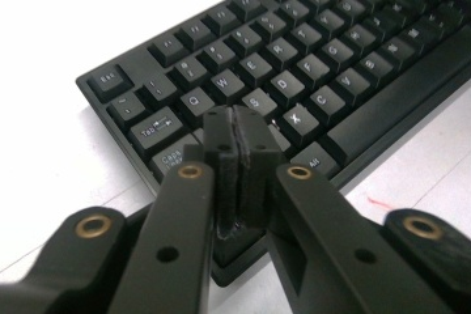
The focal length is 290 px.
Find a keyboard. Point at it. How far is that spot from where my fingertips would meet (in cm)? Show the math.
Where the fingertips would meet: pixel (222, 144), depth ≈ 10.8 cm
Keyboard: pixel (343, 67), depth ≈ 15.2 cm
Forward = object depth − fingertip depth = 15.2 − 10.8 = 4.4 cm
Right of the fingertips ≈ 6.7 cm
Down from the fingertips ≈ -4.4 cm
Total distance = √(forward² + right² + down²) = √(4.4² + 6.7² + (-4.4)²) = 9.1 cm
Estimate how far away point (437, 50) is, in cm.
15.6
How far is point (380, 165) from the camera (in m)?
0.14
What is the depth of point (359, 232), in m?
0.06
